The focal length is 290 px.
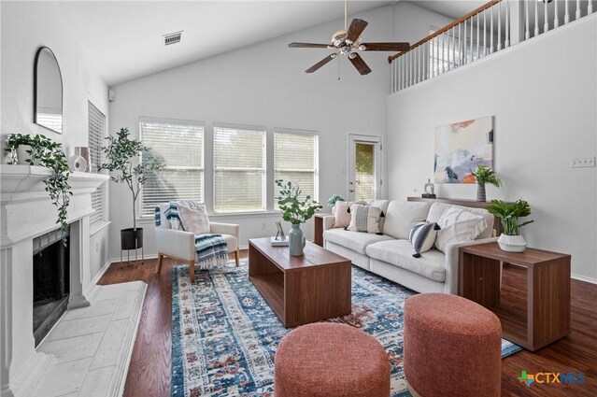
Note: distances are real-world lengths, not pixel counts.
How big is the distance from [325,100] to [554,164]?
380cm

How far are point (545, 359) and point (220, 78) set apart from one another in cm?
524

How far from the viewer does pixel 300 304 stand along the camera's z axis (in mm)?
2387

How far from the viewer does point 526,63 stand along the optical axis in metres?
4.04

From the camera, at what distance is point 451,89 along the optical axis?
5.09m

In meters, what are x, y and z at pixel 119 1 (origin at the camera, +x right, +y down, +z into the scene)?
(-1.54, -1.69, 2.48)

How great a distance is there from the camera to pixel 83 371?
180cm

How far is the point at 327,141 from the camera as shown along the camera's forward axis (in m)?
5.85

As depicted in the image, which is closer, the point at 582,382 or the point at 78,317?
the point at 582,382

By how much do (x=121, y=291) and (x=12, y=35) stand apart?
93.9 inches

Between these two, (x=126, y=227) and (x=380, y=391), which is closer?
(x=380, y=391)

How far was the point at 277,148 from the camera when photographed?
5.43 m

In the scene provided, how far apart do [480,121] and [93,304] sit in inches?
224

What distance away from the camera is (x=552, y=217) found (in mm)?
3805

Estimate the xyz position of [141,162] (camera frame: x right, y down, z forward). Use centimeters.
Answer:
(-242, -56, 445)

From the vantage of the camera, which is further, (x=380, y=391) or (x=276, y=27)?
(x=276, y=27)

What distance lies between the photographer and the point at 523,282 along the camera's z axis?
3.35 m

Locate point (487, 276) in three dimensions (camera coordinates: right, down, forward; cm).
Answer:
(169, 69, 258)

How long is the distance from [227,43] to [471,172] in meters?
4.45

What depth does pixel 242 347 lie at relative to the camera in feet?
6.72

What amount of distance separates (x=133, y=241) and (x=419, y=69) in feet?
19.3

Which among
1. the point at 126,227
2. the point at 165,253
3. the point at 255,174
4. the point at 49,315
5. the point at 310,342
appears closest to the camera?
the point at 310,342

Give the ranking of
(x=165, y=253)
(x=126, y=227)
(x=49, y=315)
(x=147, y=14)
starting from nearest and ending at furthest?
(x=49, y=315) < (x=147, y=14) < (x=165, y=253) < (x=126, y=227)
